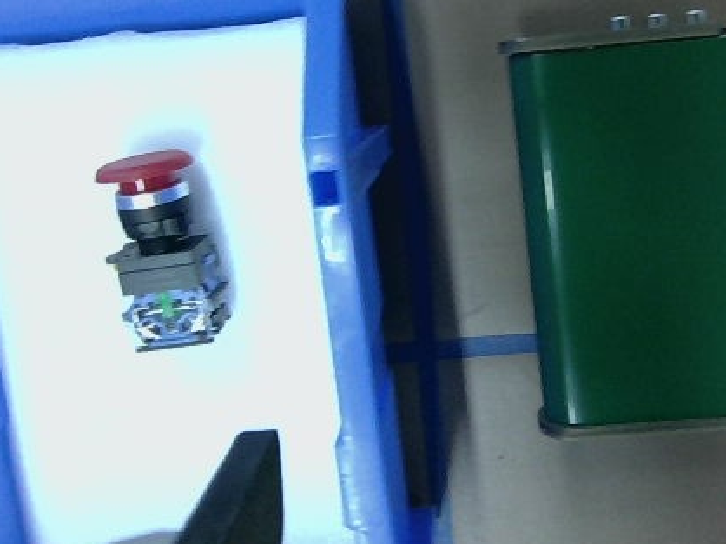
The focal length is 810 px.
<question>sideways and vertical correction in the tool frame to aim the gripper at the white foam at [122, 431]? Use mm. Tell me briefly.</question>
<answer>Go 172mm to the left and 90mm down.</answer>
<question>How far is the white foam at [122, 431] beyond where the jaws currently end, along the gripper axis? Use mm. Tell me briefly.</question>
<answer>It's 193mm.</answer>
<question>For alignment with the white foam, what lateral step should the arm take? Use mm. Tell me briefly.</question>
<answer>Around 172mm to the left.</answer>
